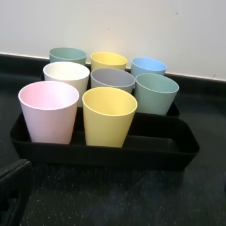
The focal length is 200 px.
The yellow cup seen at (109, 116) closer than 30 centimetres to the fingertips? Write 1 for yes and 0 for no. 1
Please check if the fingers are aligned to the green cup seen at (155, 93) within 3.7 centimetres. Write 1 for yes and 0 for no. 0
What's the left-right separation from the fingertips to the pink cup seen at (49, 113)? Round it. left by 9 centimetres
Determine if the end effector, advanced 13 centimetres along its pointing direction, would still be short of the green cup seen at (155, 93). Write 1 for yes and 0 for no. 1
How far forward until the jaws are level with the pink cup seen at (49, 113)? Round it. 14 centimetres
